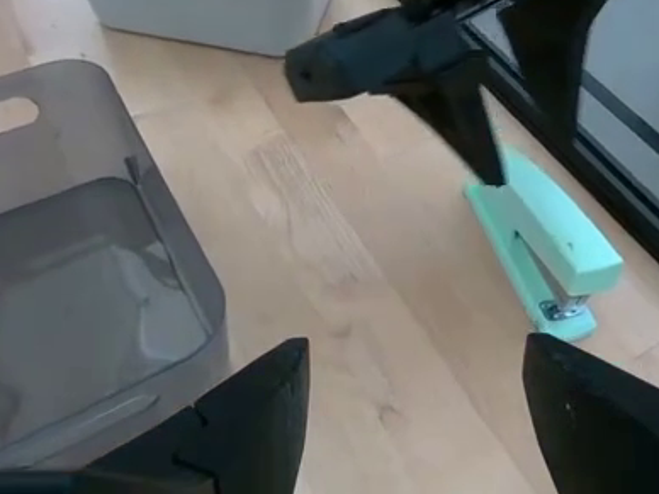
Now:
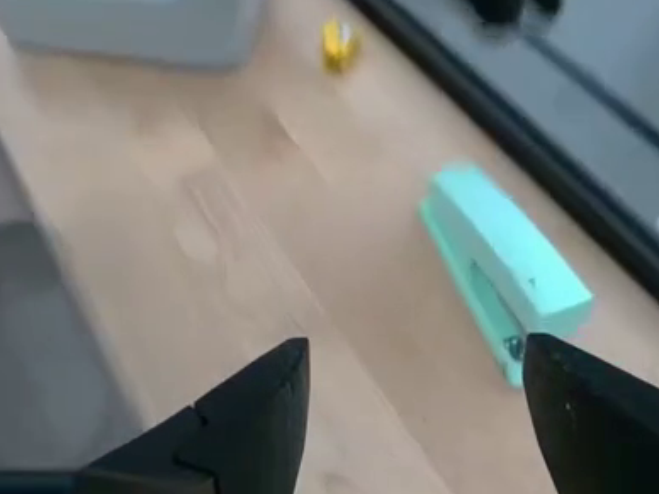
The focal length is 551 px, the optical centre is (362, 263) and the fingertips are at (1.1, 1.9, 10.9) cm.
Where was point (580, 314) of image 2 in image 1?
[612, 275]
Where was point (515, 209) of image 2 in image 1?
[555, 186]
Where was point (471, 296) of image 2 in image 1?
[510, 264]
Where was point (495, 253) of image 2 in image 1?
[537, 221]
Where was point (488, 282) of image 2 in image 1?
[528, 250]
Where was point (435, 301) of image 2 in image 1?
[478, 268]
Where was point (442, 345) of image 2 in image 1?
[483, 305]
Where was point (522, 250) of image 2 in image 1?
[561, 219]
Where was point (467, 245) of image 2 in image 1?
[510, 217]
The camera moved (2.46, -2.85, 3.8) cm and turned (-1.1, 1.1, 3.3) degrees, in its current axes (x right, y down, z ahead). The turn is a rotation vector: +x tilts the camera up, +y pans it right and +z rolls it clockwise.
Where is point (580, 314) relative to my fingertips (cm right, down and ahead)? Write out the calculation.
In image 1: (612, 275)
Lens distortion: small
Corrected for the turn = (612, 275) rotated by (1.1, -1.1, -3.3) degrees = (599, 250)
Disparity in y = 250 - 314 = -64 px
Pixels from centre = 250 - 263 = -13 px
Depth = (focal length · move down - pixels from centre · move ahead) / disparity = (551 · (-2.85) - (-13) · 3.8) / (-64) = (-1570.35 - (-49.4)) / (-64) = -1520.95 / (-64) = 23.8 cm
Right of the camera = (x - centre x) · depth / focal length = (580 - 362) · 23.8 / 551 = 9.4 cm
Down from the camera = (y - centre y) · depth / focal length = (314 - 263) · 23.8 / 551 = 2.2 cm
From the fingertips = (right, down, depth) - fingertips = (9.4, 2.2, 23.8) - (1.1, 1.9, 10.9) = (8.3, 0.3, 12.9) cm
Would closing now pinch that exact spot? no
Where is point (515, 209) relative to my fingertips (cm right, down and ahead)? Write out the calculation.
In image 1: (555, 186)
Lens distortion: small
Corrected for the turn = (555, 186) rotated by (1.1, -1.1, -3.3) degrees = (539, 165)
Disparity in y = 165 - 209 = -44 px
Pixels from centre = 165 - 263 = -98 px
Depth = (focal length · move down - pixels from centre · move ahead) / disparity = (551 · (-2.85) - (-98) · 3.8) / (-44) = (-1570.35 - (-372.4)) / (-44) = -1197.95 / (-44) = 27.2 cm
Right of the camera = (x - centre x) · depth / focal length = (515 - 362) · 27.2 / 551 = 7.6 cm
Down from the camera = (y - centre y) · depth / focal length = (209 - 263) · 27.2 / 551 = -2.7 cm
From the fingertips = (right, down, depth) - fingertips = (7.6, -2.7, 27.2) - (1.1, 1.9, 10.9) = (6.5, -4.6, 16.3) cm
Would closing now pinch that exact spot? no
